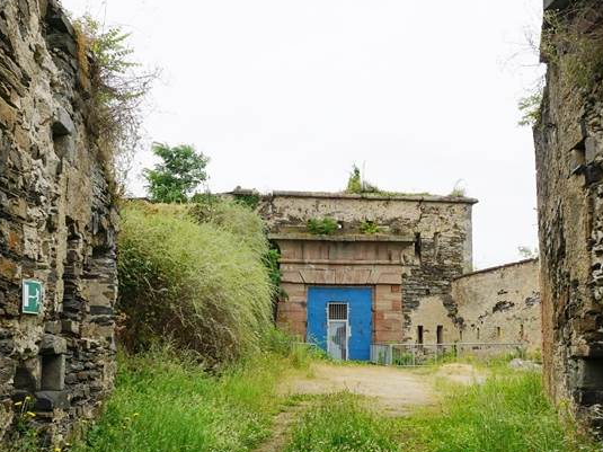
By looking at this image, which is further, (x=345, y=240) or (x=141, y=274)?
(x=345, y=240)

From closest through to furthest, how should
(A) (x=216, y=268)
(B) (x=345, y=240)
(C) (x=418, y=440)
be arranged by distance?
(C) (x=418, y=440) → (A) (x=216, y=268) → (B) (x=345, y=240)

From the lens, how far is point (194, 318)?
30.9 feet

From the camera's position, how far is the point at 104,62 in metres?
6.90

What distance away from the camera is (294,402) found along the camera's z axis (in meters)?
8.86

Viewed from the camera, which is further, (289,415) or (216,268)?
(216,268)

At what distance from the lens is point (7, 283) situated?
4.39 metres

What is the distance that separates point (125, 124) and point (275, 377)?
5.16 meters

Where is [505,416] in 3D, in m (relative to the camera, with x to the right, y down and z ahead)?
(2.08, 1.94, 6.14)

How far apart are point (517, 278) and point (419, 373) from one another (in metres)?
3.83

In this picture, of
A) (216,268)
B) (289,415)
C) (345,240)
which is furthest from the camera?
(345,240)

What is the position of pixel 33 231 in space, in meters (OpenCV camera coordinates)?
(-2.00, 0.05, 4.85)

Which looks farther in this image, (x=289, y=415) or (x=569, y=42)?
(x=289, y=415)

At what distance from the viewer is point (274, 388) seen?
9.56 meters

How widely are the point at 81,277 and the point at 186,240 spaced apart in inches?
149

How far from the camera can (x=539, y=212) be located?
8110 millimetres

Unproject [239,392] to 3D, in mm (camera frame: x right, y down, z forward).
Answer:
(-814, 2212, 8214)

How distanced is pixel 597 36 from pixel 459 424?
4.15 meters

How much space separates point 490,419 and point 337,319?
11.7 m

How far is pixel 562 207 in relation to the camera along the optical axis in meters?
6.19

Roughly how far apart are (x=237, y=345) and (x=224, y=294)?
0.84 m

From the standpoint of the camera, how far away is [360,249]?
58.5 ft

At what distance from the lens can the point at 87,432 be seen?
5628 millimetres
